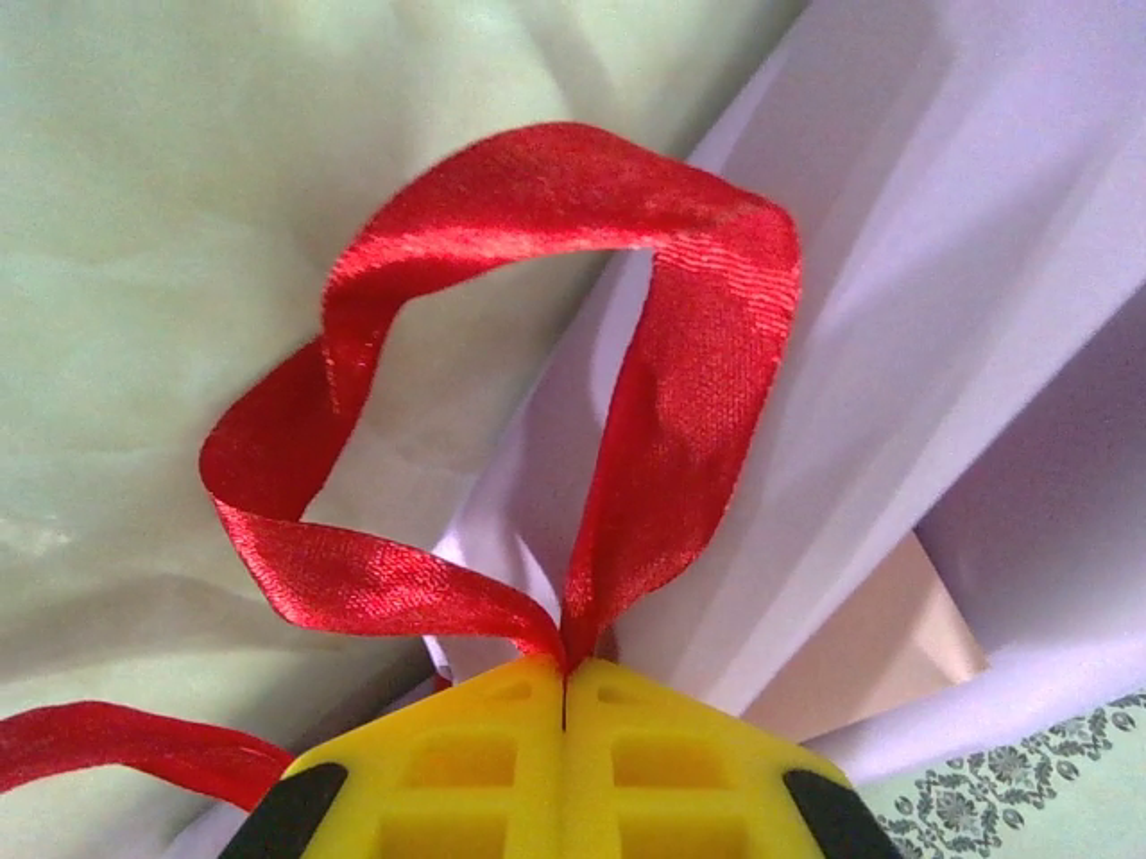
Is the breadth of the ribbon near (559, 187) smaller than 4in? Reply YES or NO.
YES
